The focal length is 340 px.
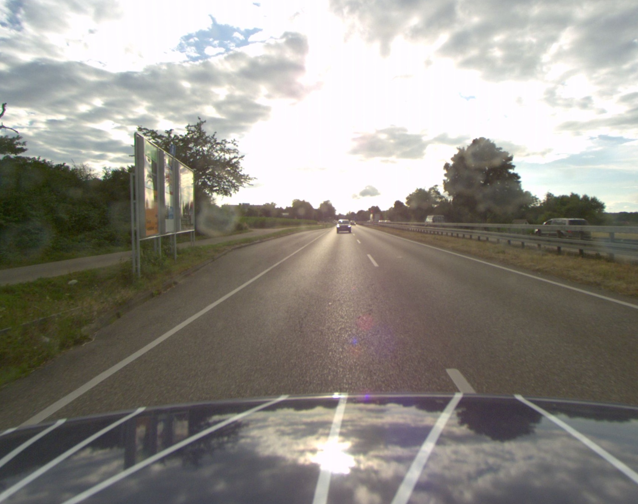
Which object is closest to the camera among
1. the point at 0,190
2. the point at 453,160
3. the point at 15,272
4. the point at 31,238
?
the point at 15,272

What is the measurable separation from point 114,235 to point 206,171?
43.2ft

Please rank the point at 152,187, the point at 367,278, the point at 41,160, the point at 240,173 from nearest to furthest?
the point at 367,278 < the point at 152,187 < the point at 41,160 < the point at 240,173

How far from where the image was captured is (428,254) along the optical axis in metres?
15.2

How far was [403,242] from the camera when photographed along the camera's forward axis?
23.5m

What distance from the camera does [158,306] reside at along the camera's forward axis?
727 centimetres

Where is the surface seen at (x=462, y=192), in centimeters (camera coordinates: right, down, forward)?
(2027, -834, 4545)

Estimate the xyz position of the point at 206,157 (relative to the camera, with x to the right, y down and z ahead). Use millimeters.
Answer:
(-9145, -7868, 28188)

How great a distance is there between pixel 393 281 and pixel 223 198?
96.6ft

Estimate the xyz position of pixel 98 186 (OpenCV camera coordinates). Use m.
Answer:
(-14.85, -4.51, 24.02)

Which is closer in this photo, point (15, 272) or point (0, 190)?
point (15, 272)

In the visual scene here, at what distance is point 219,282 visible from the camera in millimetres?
9876

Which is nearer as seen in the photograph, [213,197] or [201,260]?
[201,260]

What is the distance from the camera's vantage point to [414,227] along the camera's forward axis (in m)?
38.5

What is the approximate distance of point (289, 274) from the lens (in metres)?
10.8

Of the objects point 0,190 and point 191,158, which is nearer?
point 0,190

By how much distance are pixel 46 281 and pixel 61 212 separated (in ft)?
34.4

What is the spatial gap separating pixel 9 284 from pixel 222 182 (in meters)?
23.1

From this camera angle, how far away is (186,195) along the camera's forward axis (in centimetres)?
1538

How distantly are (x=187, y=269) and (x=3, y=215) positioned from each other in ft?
31.2

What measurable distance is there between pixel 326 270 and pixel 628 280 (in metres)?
8.00

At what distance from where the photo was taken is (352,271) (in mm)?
10902

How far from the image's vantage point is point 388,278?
9414mm
